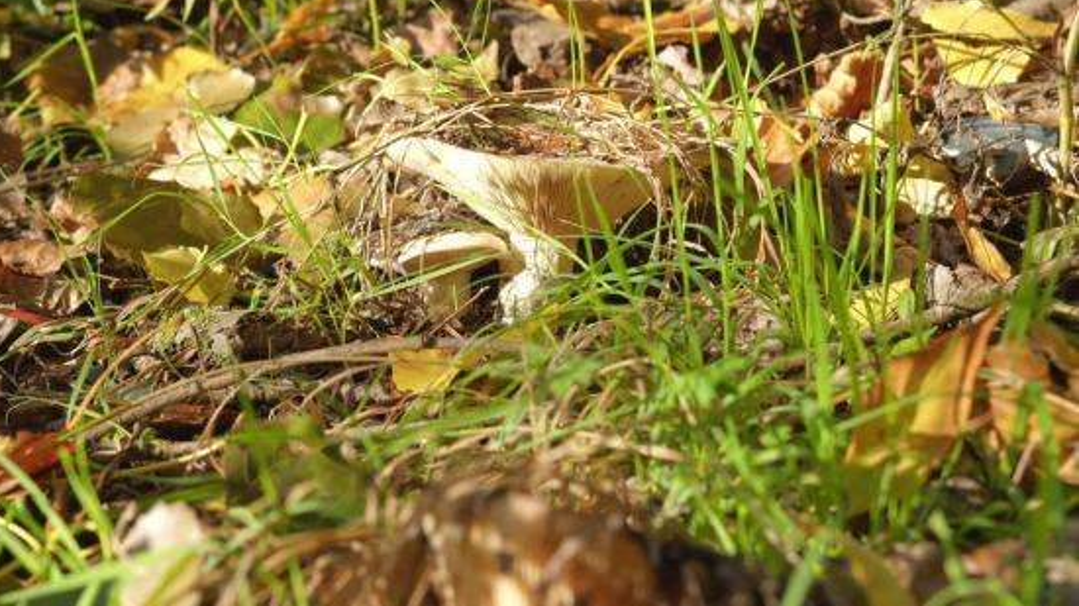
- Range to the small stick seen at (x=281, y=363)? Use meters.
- Approximately 0.75 m.
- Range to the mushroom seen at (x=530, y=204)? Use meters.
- Approximately 0.77 m.
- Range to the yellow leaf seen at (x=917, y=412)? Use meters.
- Approximately 0.64 m.
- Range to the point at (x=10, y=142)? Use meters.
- Approximately 1.08 m.
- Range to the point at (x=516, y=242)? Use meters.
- Approximately 0.80 m.
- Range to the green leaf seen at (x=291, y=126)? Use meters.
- Approximately 0.98 m.
